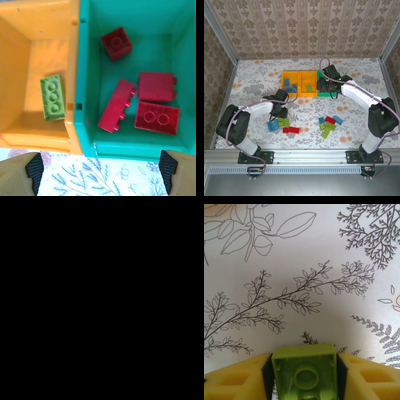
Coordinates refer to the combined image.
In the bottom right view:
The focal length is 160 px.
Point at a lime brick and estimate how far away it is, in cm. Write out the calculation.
Pixel: (304, 367)
Edges: (274, 374), (336, 371)
Size in the image = √((336 - 274)² + (374 - 371)²) = 62 px
Physical size ≈ 3.2 cm
Depth = focal length · physical size / size in the image = 160 · 3.2 / 62 = 8.3 cm
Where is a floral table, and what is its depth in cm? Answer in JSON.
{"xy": [292, 257], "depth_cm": 8.0}
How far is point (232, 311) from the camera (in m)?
0.087
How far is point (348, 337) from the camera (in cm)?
9.0
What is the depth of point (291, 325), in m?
0.089
